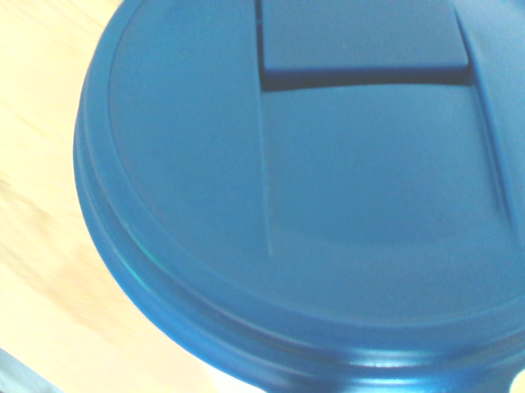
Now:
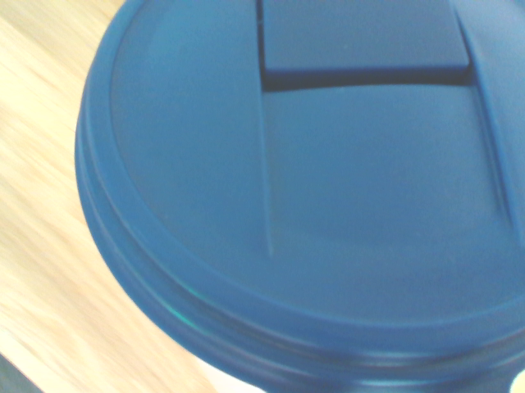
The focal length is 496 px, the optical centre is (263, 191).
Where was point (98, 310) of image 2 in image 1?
out of view
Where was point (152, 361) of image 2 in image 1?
[23, 246]
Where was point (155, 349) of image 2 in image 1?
[24, 235]
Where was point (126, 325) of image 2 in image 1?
out of view
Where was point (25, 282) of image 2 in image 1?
out of view
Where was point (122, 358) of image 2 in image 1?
out of view
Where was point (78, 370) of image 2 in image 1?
out of view
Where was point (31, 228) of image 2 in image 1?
out of view
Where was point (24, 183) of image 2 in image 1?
out of view
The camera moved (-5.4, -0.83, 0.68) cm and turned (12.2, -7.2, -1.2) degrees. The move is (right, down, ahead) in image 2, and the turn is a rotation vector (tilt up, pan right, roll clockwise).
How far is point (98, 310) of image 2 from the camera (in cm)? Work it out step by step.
Match in image 1: out of view, so can't triangulate
Depth by eye ≈ 40.0 cm
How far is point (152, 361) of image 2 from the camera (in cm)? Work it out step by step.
Match in image 1: (23, 246)
Lens distortion: small
Without the rotation = (23, 246) rotated by (-12.2, 7.2, 1.2) degrees = (85, 347)
Disparity in x = 85 − 152 = -67 px
Pixels from centre = 85 − 263 = -178 px
Depth = (focal length × move right − pixels from centre × move ahead) ÷ disparity = (496 × (-5.4) − (-178) × 0.68) ÷ (-67) = (-2678.4 − (-121.04)) ÷ (-67) = -2557.36 ÷ (-67) = 38.2 cm
